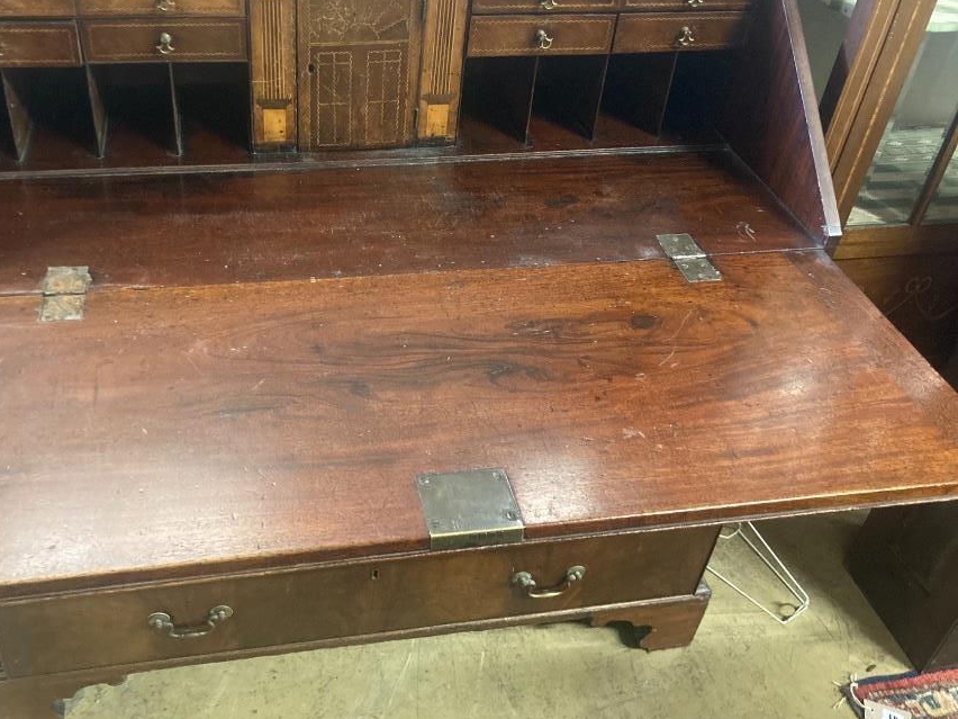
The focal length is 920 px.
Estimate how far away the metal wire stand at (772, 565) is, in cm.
186.0
